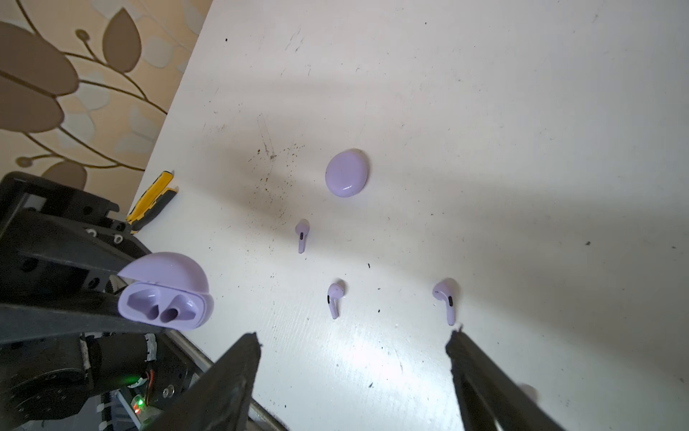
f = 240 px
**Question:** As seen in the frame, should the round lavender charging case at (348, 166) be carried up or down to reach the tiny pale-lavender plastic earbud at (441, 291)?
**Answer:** down

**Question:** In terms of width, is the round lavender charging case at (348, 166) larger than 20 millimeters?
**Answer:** yes

